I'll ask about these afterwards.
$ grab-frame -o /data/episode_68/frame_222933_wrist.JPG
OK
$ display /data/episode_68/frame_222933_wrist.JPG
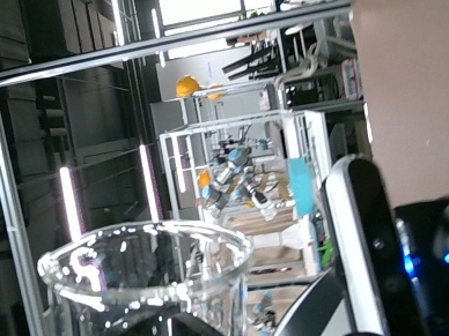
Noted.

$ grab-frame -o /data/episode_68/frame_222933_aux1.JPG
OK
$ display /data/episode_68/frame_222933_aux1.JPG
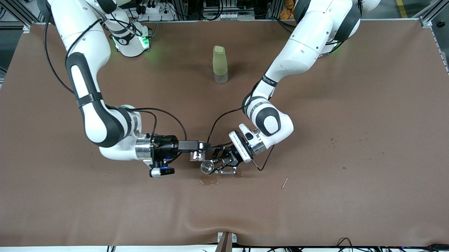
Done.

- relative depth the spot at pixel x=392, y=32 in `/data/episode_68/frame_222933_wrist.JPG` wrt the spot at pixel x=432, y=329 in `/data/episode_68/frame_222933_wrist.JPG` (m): 0.771
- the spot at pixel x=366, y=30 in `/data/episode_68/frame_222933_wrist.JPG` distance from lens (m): 1.174
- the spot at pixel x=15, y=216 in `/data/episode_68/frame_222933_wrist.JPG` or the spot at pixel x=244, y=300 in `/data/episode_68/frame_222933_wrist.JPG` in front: spot at pixel x=244, y=300 in `/data/episode_68/frame_222933_wrist.JPG`
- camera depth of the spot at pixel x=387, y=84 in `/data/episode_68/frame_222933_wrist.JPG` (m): 1.084
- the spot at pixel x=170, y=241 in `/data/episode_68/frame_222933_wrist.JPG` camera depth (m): 0.131
